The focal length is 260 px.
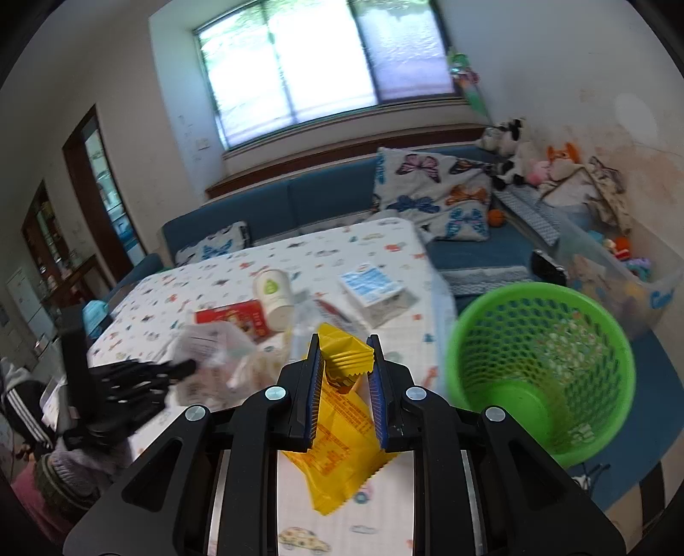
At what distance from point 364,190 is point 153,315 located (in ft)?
3.671

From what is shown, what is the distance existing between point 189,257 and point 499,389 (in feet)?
5.372

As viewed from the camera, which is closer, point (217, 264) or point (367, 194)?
point (217, 264)

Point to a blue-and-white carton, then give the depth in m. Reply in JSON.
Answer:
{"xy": [372, 291], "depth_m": 0.364}

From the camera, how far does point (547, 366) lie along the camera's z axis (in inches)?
13.70

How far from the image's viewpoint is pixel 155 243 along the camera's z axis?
1.767 meters

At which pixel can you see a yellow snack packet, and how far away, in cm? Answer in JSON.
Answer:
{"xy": [338, 432], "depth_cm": 12.9}

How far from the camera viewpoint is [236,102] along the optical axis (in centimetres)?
178.0

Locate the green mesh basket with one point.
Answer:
(539, 368)

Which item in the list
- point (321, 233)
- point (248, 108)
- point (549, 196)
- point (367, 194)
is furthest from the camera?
point (248, 108)

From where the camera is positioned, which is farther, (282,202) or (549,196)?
(282,202)

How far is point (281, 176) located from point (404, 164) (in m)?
0.801

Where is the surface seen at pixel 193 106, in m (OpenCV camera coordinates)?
(-1.199, -1.341, 1.509)

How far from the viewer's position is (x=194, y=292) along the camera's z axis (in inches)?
23.73

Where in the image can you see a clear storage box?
(611, 274)

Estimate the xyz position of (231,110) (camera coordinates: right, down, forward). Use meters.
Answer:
(-0.983, -1.446, 1.819)

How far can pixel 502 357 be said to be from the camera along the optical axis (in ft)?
1.289

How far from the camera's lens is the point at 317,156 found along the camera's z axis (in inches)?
61.41

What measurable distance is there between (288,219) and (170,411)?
1268mm

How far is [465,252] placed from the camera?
3.242 feet

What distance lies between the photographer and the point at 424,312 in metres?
0.358
